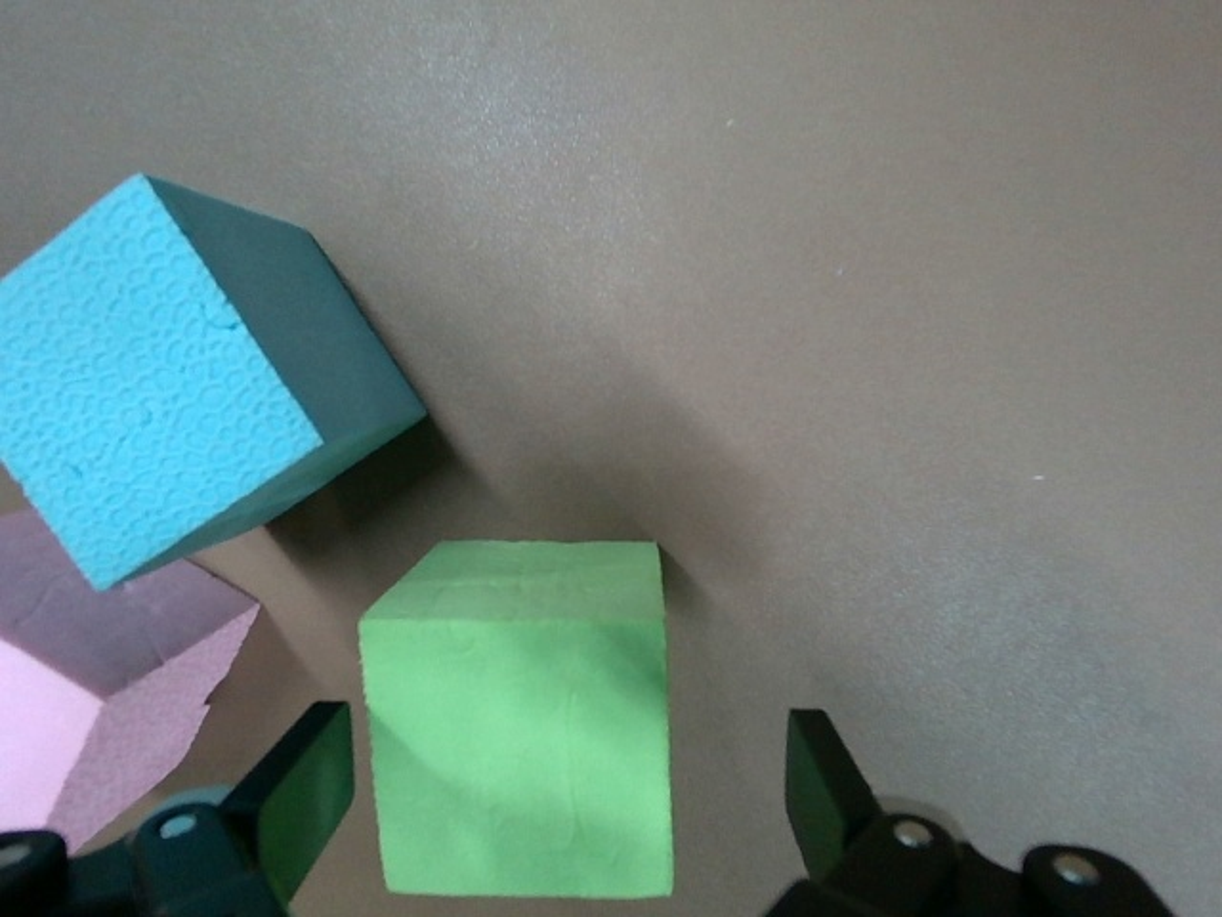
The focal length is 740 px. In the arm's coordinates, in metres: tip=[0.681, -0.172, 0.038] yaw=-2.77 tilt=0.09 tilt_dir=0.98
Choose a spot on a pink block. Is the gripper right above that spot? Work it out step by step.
Pink block: pixel (111, 673)
Where the gripper would land: (570, 746)
Error right in the image ≈ -0.100 m
Error up in the image ≈ 0.020 m
Image right, in the arm's axes = (cos(yaw), sin(yaw)) = (cos(-2.77), sin(-2.77)) = (-0.932, -0.363)
Image up, in the arm's axes = (-sin(yaw), cos(yaw)) = (0.363, -0.932)
Move = error right · image right + error up · image up = -0.100 · (-0.932, -0.363) + 0.020 · (0.363, -0.932) = (0.100, 0.018) m
New position = tip + move = (0.681, -0.172) + (0.100, 0.018) = (0.781, -0.154) m
Length of the move = √(0.100² + 0.018²) = 0.102 m
Lined up (within 0.02 m)? 0.102 ≥ 0.02, so no
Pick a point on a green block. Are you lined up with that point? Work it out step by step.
Green block: pixel (516, 654)
Where the gripper would land: (570, 746)
Error right in the image ≈ -0.007 m
Error up in the image ≈ 0.029 m
Image right, in the arm's axes = (cos(yaw), sin(yaw)) = (cos(-2.77), sin(-2.77)) = (-0.932, -0.363)
Image up, in the arm's axes = (-sin(yaw), cos(yaw)) = (0.363, -0.932)
Move = error right · image right + error up · image up = -0.007 · (-0.932, -0.363) + 0.029 · (0.363, -0.932) = (0.017, -0.024) m
New position = tip + move = (0.681, -0.172) + (0.017, -0.024) = (0.698, -0.196) m
Length of the move = √(0.017² + (-0.024)²) = 0.029 m
Lined up (within 0.02 m)? 0.029 ≥ 0.02, so no
